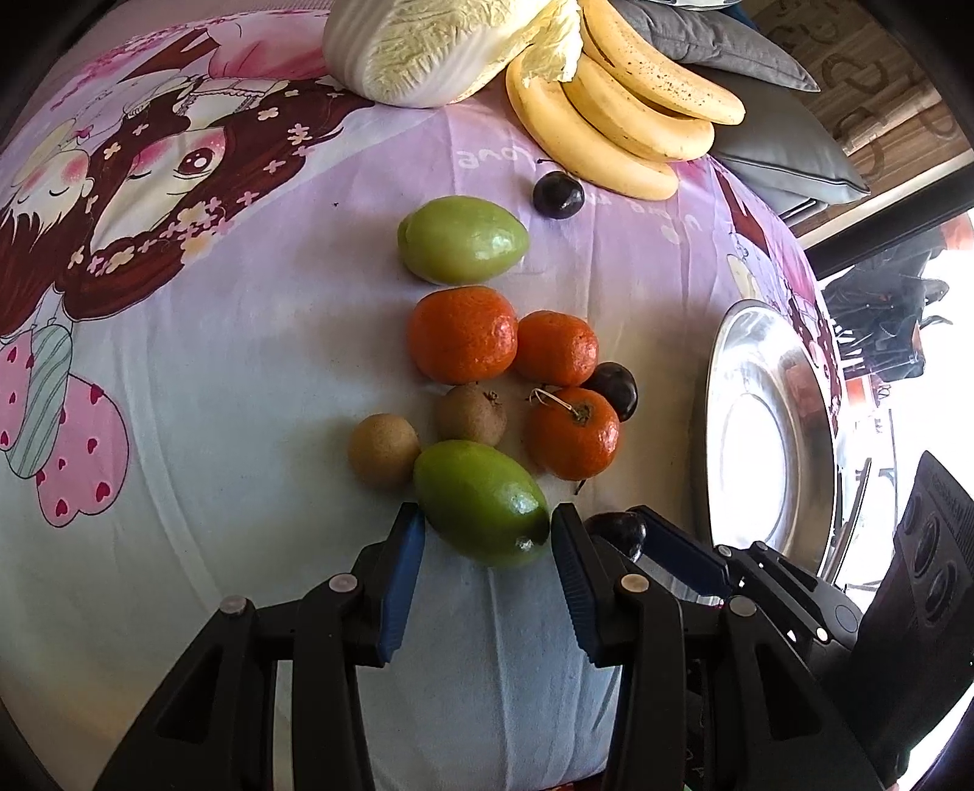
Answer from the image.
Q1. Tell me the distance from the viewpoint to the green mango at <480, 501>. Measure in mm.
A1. roughly 106 millimeters

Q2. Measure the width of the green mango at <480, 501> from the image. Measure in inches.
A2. roughly 1.3 inches

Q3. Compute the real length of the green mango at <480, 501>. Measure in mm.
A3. roughly 49 millimeters

